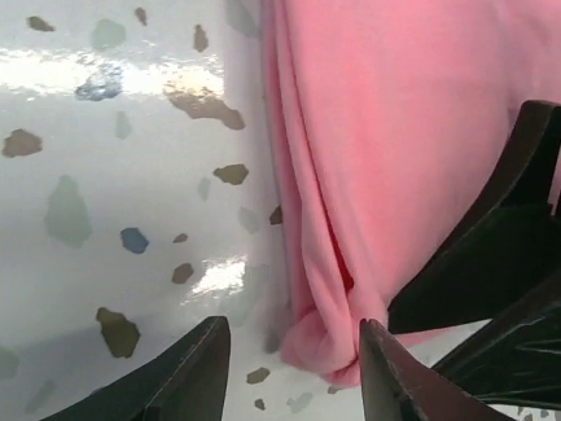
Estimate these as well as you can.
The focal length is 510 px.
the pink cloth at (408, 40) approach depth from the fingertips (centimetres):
12.7
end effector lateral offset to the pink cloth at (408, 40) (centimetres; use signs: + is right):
+4.7
